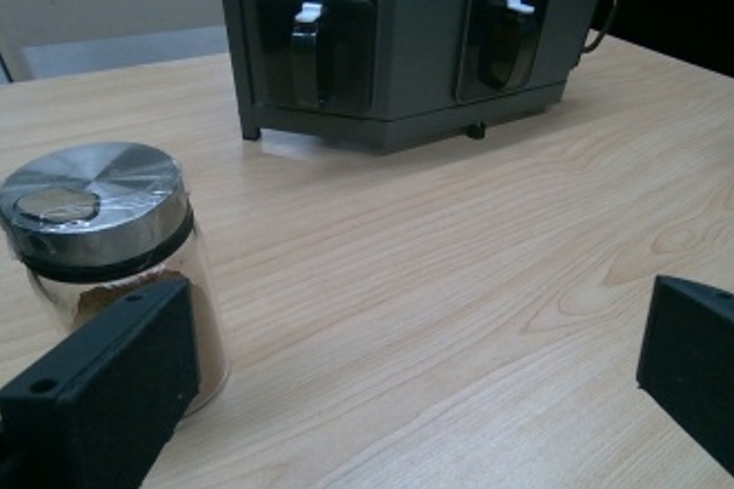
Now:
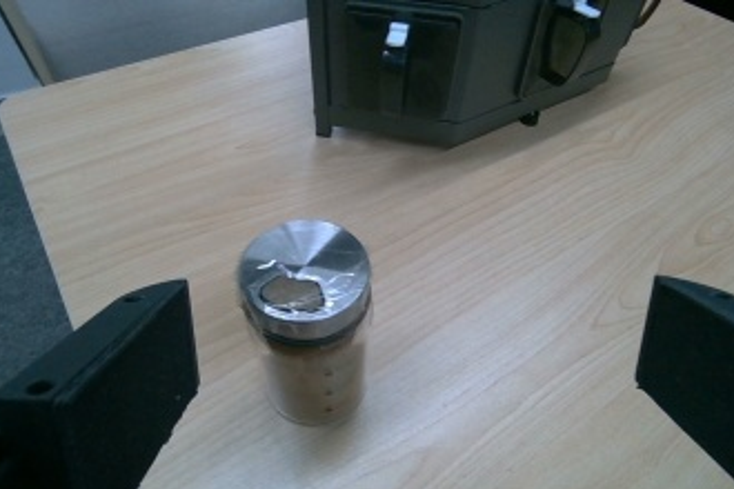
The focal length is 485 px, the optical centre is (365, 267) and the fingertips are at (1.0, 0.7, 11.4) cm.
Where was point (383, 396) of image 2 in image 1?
[243, 399]
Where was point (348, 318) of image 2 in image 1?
[137, 244]
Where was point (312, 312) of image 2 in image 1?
[74, 224]
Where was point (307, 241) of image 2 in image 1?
[101, 158]
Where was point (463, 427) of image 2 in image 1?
[338, 440]
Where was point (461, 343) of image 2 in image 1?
[356, 342]
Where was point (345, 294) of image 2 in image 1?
[130, 208]
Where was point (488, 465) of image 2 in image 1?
[363, 488]
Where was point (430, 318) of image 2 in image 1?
[324, 315]
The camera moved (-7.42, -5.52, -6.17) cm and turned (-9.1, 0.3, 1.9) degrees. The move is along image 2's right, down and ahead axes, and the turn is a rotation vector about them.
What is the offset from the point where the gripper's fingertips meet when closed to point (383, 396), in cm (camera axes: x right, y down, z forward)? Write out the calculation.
Same point in image 1: (243, 399)
Lens distortion: small
Without the rotation = (243, 399) rotated by (9.1, -0.3, -1.9) degrees = (247, 323)
Shift in x = 247 - 383 = -136 px
Pixels from centre = 247 - 365 = -118 px
Depth = (focal length × move right - pixels from centre × move ahead) / shift = (485 × (-7.42) - (-118) × (-6.17)) / (-136) = (-3598.7 - 728.06) / (-136) = -4326.76 / (-136) = 31.8 cm
Right of the camera = (x - centre x) × depth / focal length = (383 - 365) × 31.8 / 485 = 1.2 cm
Down from the camera = (y - centre y) × depth / focal length = (396 - 267) × 31.8 / 485 = 8.5 cm
Offset = (right, down, depth) - fingertips = (1.2, 8.5, 31.8) - (1.0, 0.7, 11.4) = (0.2, 7.8, 20.4) cm
Would the fingertips close on that exact spot? no
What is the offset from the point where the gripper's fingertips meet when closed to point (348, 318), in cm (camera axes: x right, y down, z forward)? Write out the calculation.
Same point in image 1: (137, 244)
Lens distortion: small
Without the rotation = (137, 244) rotated by (9.1, -0.3, -1.9) degrees = (128, 173)
Shift in x = 128 - 348 = -220 px
Pixels from centre = 128 - 365 = -237 px
Depth = (focal length × move right - pixels from centre × move ahead) / shift = (485 × (-7.42) - (-237) × (-6.17)) / (-220) = (-3598.7 - 1462.29) / (-220) = -5060.99 / (-220) = 23.0 cm
Right of the camera = (x - centre x) × depth / focal length = (348 - 365) × 23.0 / 485 = -0.8 cm
Down from the camera = (y - centre y) × depth / focal length = (318 - 267) × 23.0 / 485 = 2.4 cm
Offset = (right, down, depth) - fingertips = (-0.8, 2.4, 23.0) - (1.0, 0.7, 11.4) = (-1.8, 1.7, 11.6) cm
Would the fingertips close on that exact spot? no
